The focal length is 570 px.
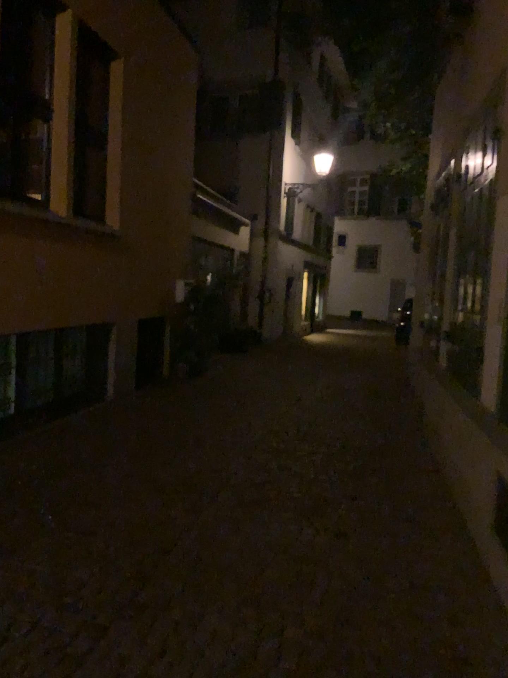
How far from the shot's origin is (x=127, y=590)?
9.59ft

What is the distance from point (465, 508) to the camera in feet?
12.1

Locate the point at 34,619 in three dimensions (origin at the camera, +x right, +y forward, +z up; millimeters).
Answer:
(-1002, 2607, -1320)

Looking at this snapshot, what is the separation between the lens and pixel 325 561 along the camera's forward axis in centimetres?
330

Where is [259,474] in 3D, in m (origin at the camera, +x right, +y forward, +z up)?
(0.05, 4.77, -1.19)

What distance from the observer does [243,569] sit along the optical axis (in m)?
3.19

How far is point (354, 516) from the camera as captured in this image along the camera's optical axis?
3961 mm

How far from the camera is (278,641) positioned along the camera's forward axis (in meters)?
2.57

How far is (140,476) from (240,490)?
0.80m

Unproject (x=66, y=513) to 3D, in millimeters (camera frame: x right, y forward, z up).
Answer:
(-1211, 3686, -1180)

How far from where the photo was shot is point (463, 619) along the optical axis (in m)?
2.74

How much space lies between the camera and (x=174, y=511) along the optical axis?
390 centimetres

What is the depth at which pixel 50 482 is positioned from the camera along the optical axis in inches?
163

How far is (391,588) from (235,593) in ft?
2.72
